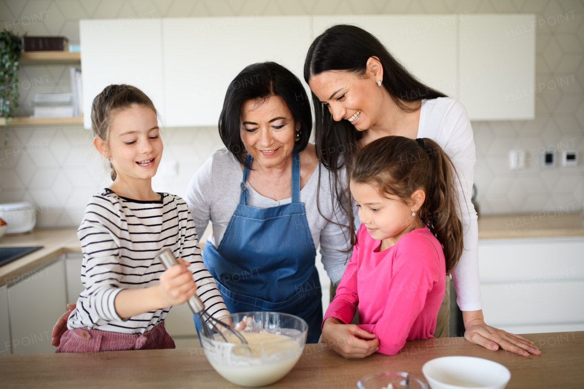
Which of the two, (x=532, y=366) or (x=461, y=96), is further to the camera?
(x=461, y=96)

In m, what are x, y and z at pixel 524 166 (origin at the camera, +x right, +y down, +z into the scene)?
(1.51, -0.18, 2.78)

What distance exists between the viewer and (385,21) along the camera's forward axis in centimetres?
231

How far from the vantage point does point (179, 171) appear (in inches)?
107

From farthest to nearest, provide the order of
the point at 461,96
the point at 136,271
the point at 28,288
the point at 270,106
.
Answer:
the point at 461,96 → the point at 28,288 → the point at 270,106 → the point at 136,271

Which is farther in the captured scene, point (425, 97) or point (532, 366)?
point (425, 97)

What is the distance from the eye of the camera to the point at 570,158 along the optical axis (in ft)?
9.10

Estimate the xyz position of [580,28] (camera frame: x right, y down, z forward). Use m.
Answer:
(1.81, -1.05, 2.71)

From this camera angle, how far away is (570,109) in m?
2.76

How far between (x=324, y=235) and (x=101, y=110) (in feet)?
2.58

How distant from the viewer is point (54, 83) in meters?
2.59

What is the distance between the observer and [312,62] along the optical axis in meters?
1.23

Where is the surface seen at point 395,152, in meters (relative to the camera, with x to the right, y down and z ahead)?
(0.25, -0.10, 1.04)

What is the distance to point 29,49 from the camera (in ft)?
7.89

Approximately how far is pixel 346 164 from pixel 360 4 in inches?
66.5

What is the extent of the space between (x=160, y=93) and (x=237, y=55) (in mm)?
458

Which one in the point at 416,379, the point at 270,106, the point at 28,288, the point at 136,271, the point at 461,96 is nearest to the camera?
the point at 416,379

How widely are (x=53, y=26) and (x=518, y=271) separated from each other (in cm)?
300

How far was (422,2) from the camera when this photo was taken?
263cm

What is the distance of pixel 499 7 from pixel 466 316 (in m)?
2.28

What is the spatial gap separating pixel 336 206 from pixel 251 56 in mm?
1246

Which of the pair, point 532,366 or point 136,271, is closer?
point 532,366

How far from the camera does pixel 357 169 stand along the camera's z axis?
3.45 feet
